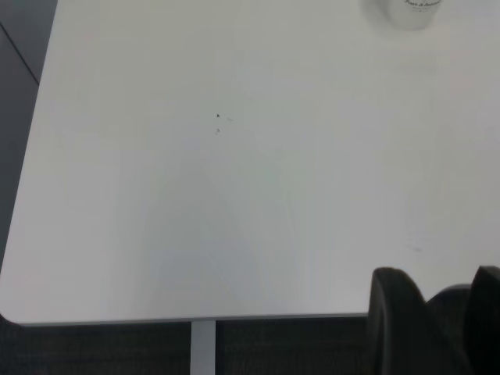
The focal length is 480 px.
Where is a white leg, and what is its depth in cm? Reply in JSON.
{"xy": [203, 348], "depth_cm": 113.7}
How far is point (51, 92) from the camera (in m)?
0.584
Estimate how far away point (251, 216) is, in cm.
50.4
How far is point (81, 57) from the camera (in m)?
0.607
